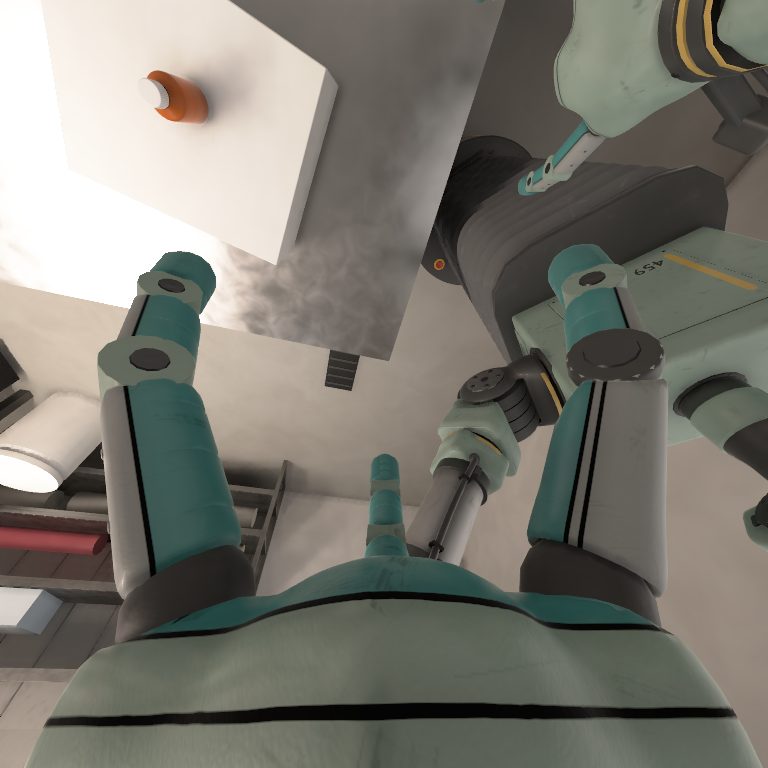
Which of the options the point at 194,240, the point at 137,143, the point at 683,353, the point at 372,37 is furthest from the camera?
the point at 194,240

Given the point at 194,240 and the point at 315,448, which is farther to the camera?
the point at 315,448

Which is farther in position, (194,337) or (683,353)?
(683,353)

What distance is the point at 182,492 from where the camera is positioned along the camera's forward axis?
5.0 centimetres

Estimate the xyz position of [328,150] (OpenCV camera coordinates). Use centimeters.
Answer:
(-10.4, -43.7, 53.4)

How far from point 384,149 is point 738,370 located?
0.614m

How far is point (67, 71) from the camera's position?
0.373m

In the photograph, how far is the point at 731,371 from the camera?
30.8 centimetres

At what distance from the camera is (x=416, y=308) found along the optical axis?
170.9 cm

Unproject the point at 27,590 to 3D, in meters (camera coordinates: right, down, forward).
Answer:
(-2.165, 1.254, 1.732)

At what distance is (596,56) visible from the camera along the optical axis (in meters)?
0.148

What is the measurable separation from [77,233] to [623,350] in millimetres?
966

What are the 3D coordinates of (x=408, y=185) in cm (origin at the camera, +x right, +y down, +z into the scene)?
(4.9, -39.7, 57.0)

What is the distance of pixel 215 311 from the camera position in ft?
2.426

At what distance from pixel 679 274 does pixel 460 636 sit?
20.84 inches

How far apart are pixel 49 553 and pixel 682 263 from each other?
3687mm

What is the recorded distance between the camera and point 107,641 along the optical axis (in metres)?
1.889

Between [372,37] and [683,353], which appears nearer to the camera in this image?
[683,353]

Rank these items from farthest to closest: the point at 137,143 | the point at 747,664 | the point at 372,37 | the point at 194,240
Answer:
the point at 747,664, the point at 194,240, the point at 372,37, the point at 137,143

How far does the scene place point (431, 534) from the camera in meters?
0.278

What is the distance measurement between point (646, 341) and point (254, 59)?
55.7cm

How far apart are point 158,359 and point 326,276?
0.673m

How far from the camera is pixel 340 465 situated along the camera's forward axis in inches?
107.52
